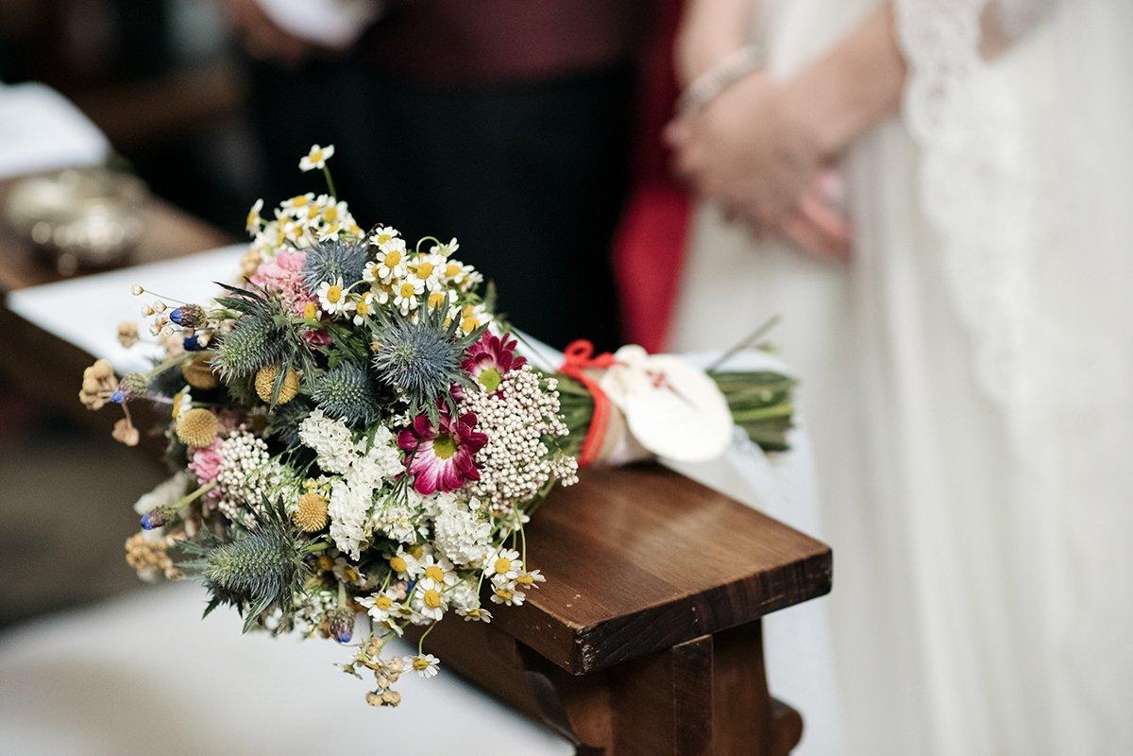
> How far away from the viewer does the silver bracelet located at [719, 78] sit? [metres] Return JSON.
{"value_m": 1.25}
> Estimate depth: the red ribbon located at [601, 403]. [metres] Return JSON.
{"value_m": 0.92}
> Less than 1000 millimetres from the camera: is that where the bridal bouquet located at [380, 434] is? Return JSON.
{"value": true}
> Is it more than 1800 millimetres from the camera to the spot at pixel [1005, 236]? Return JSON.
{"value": false}
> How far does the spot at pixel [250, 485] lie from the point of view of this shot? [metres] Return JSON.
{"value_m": 0.83}
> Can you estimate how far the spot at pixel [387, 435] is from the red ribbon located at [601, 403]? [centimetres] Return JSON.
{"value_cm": 15}
